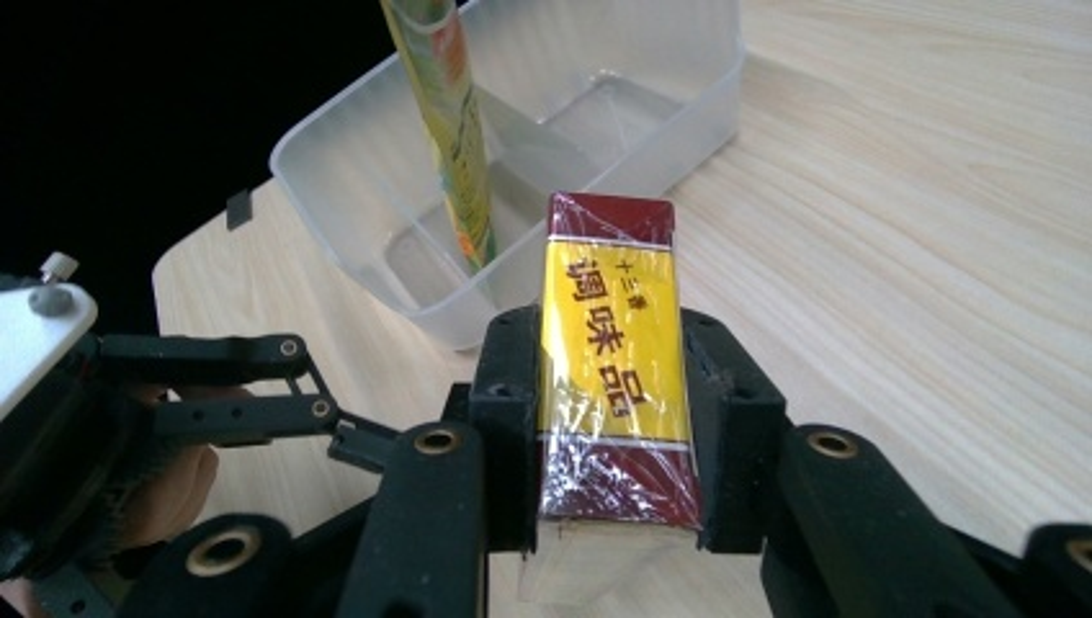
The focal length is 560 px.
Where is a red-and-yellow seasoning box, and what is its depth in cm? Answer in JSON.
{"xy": [616, 441], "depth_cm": 7.6}
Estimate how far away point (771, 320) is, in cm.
25.4
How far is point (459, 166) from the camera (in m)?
0.242
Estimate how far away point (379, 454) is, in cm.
17.4
